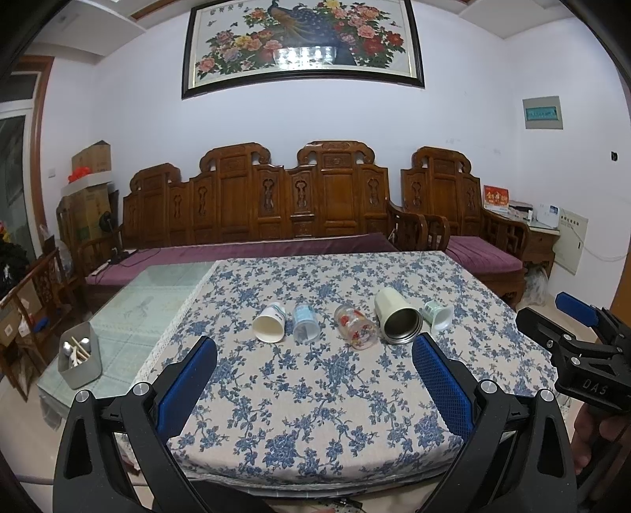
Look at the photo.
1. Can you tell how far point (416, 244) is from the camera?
110.9 centimeters
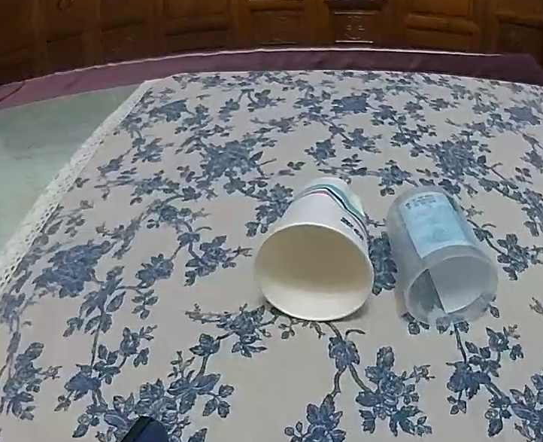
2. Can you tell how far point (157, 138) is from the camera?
53.1 centimeters
